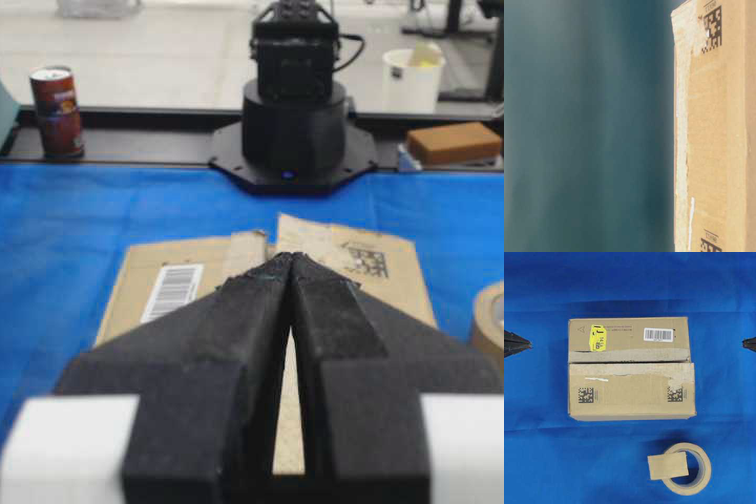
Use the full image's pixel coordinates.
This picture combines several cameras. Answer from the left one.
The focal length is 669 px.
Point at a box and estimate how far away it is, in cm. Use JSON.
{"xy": [172, 279], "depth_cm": 44.5}
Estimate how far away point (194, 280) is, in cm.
44.3
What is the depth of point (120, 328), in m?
0.40
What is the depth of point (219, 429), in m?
0.07
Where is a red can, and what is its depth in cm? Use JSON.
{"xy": [56, 110], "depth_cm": 80.9}
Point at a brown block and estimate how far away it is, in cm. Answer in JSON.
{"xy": [452, 142], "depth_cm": 81.9}
